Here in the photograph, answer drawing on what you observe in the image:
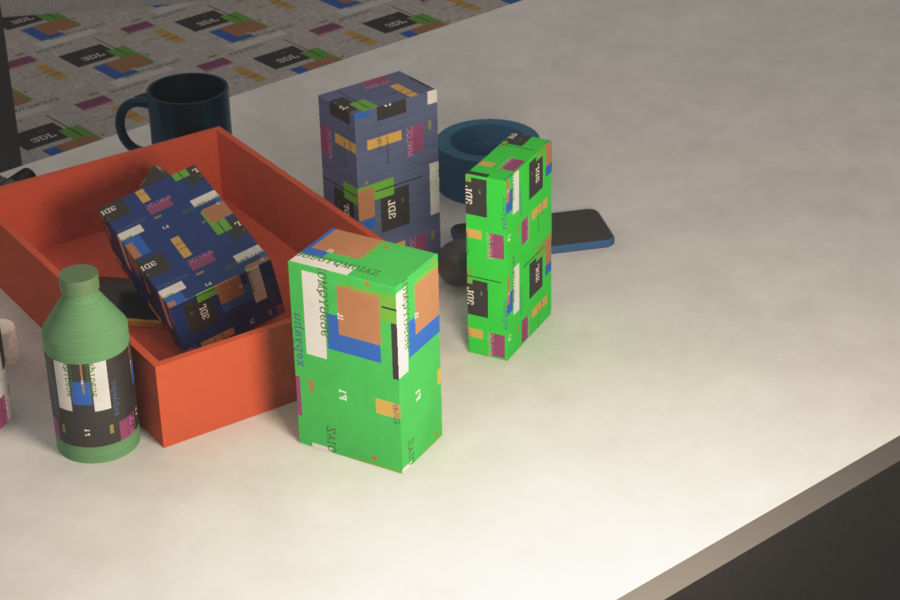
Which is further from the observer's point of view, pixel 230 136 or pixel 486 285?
pixel 230 136

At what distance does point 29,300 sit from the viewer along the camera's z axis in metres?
1.777

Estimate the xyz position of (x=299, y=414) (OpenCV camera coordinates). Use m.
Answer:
(-0.119, 0.091, 1.585)

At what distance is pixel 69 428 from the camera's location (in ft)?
5.143

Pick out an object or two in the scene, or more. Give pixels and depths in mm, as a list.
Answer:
- box (367, 348): 1517 mm

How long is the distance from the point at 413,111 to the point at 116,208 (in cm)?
27.7

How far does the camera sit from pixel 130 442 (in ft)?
5.213

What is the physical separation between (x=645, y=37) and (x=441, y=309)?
2.253 feet

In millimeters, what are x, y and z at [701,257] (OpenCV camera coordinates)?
(233, -39, 1862)

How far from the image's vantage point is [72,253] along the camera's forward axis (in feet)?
6.197

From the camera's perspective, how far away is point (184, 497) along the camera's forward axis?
1535 millimetres

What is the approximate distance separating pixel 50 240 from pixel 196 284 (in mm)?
274

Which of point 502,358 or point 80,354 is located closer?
point 80,354

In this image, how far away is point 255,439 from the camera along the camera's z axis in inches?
63.18

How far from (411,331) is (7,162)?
2087 mm

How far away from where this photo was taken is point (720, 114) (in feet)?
7.052

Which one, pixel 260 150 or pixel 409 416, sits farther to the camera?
pixel 260 150

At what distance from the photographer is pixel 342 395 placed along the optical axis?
155.2 cm
